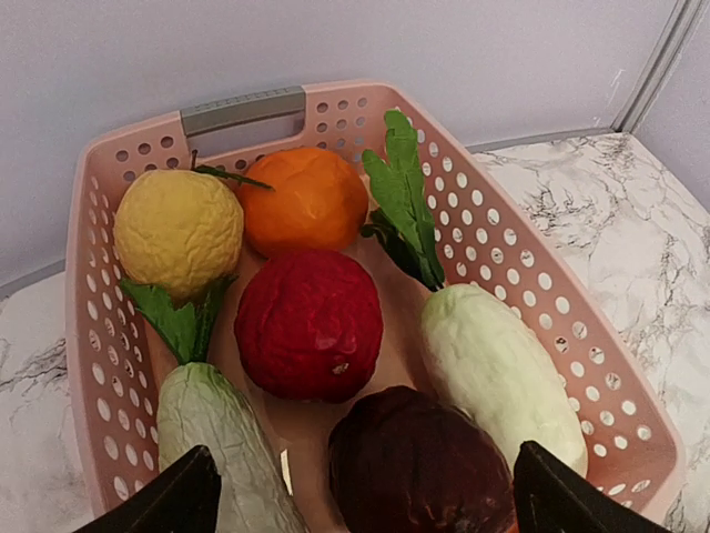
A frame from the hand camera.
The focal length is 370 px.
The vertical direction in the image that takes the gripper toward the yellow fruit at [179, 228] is up.
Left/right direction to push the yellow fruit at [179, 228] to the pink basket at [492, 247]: right.
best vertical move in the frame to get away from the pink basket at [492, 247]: down
